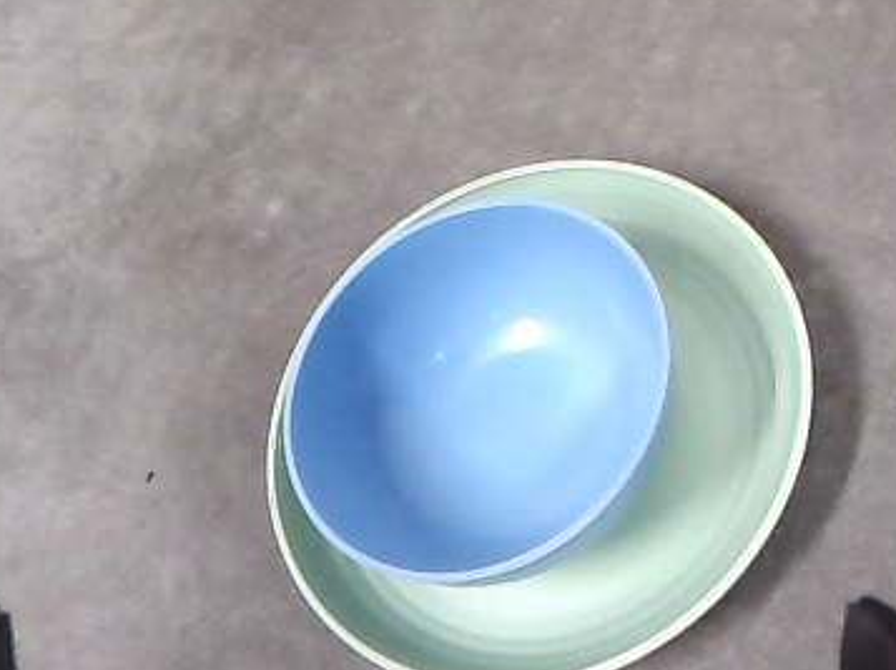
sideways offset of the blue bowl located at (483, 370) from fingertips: right 0.8 in
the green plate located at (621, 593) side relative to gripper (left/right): right
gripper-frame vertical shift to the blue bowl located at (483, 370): down 3.3 in
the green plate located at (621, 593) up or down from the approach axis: down
